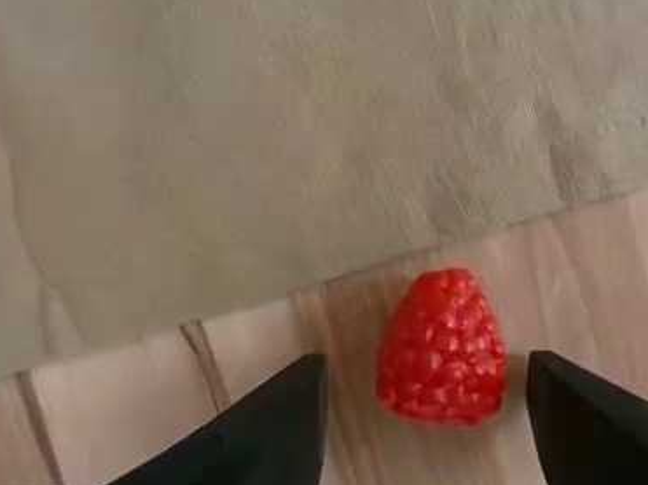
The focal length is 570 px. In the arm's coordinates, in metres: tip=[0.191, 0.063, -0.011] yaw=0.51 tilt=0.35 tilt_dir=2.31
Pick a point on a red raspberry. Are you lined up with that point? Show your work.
Red raspberry: at (444, 348)
Going straight down, the gripper lands at: (433, 375)
Error right in the image: about 0.001 m
Error up in the image: about 0.006 m
Image right, in the arm's axes = (cos(yaw), sin(yaw)) = (cos(0.51), sin(0.51)) = (0.873, 0.488)
Image up, in the arm's axes = (-sin(yaw), cos(yaw)) = (-0.488, 0.873)
Move = error right * image right + error up * image up = 0.001 * (0.873, 0.488) + 0.006 * (-0.488, 0.873) = (-0.002, 0.006) m
New position = tip + move = (0.191, 0.063) + (-0.002, 0.006) = (0.189, 0.069) m
Length of the move = sqrt((-0.002)^2 + 0.006^2) = 0.006 m
Lined up (within 0.02 m)? 0.006 < 0.02, so yes
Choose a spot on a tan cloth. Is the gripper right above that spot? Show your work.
Tan cloth: at (336, 121)
Going straight down, the gripper lands at: (433, 375)
Error right in the image: about -0.020 m
Error up in the image: about 0.050 m
Image right, in the arm's axes = (cos(yaw), sin(yaw)) = (cos(0.51), sin(0.51)) = (0.873, 0.488)
Image up, in the arm's axes = (-sin(yaw), cos(yaw)) = (-0.488, 0.873)
Move = error right * image right + error up * image up = -0.020 * (0.873, 0.488) + 0.050 * (-0.488, 0.873) = (-0.042, 0.034) m
New position = tip + move = (0.191, 0.063) + (-0.042, 0.034) = (0.149, 0.097) m
Length of the move = sqrt((-0.042)^2 + 0.034^2) = 0.054 m
Lined up (within 0.02 m)? 0.054 >= 0.02, so no
